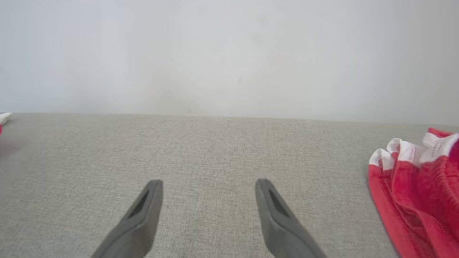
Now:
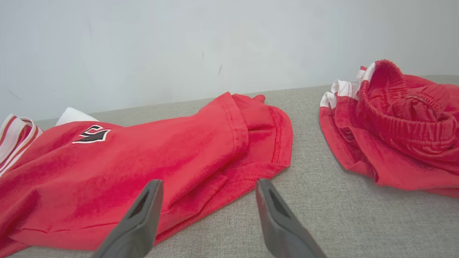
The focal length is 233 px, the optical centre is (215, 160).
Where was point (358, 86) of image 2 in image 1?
[423, 152]
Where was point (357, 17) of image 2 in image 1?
[402, 48]
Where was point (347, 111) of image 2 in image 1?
[405, 180]
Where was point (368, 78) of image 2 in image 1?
[447, 153]
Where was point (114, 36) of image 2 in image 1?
[123, 27]
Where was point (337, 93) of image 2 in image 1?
[397, 156]
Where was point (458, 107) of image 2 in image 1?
out of view
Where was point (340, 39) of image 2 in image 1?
[379, 69]
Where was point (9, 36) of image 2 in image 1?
[2, 9]
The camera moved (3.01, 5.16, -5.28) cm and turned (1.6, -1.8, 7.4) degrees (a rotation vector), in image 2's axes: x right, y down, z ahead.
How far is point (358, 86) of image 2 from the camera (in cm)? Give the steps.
In image 1: (423, 152)
Lens distortion: too large to triangulate
Depth ≈ 22.6 cm
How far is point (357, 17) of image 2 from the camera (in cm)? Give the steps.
In image 1: (402, 48)
Lens distortion: too large to triangulate
Depth ≈ 40.9 cm
